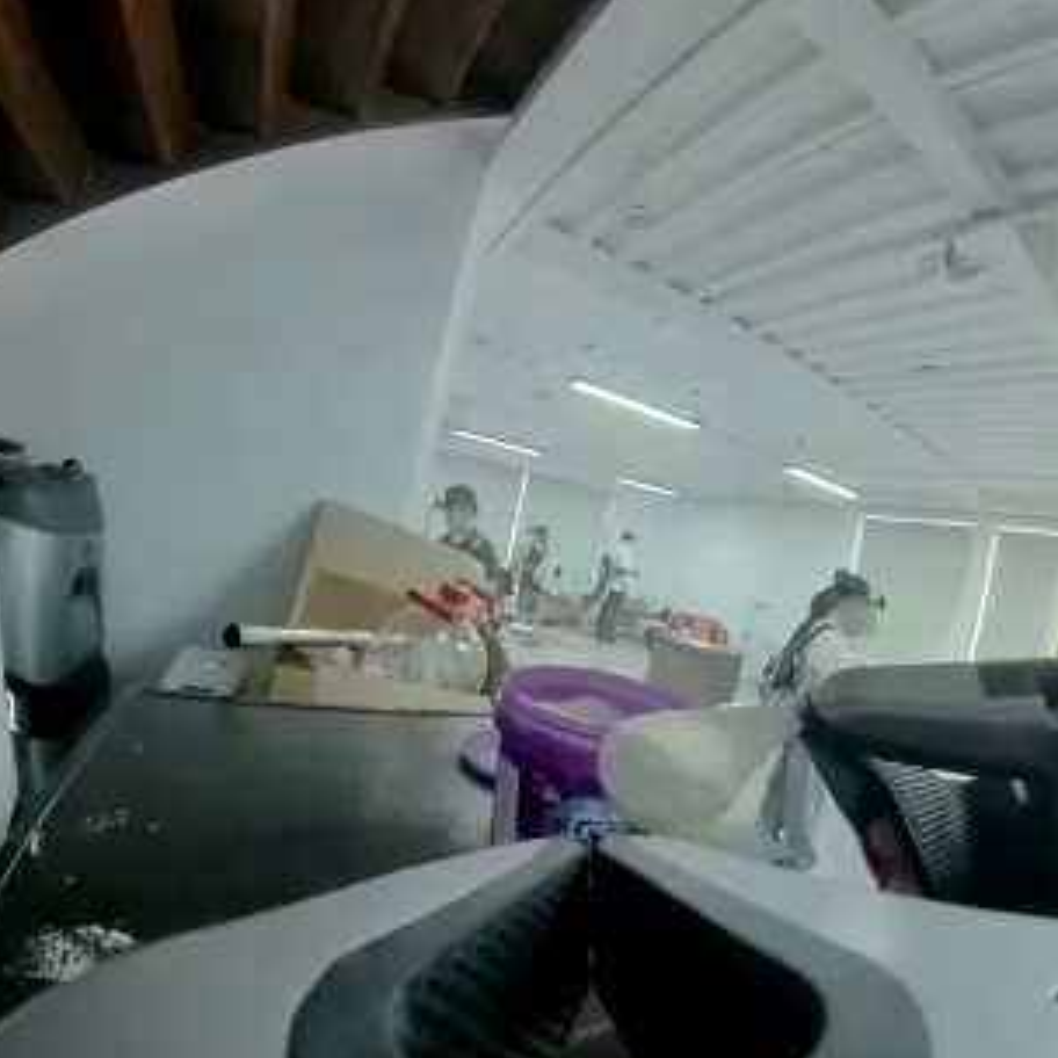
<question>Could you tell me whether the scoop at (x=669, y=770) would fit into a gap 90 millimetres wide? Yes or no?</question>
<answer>Yes.</answer>
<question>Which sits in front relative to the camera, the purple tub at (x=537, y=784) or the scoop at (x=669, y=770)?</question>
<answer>The scoop is in front.</answer>
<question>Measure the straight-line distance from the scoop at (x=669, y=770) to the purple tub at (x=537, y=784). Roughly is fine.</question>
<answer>Just about 21 centimetres.</answer>
